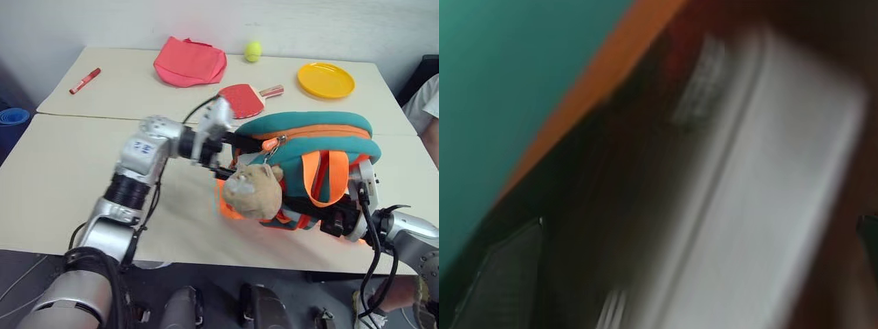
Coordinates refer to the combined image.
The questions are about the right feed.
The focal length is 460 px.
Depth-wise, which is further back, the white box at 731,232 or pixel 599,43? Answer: The white box at 731,232
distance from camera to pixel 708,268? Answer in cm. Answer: 9.4 centimeters
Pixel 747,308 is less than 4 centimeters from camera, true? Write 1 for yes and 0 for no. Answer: 0
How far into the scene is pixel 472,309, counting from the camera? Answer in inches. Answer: 2.3 inches
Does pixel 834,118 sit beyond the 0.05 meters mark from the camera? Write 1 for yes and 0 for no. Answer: 1
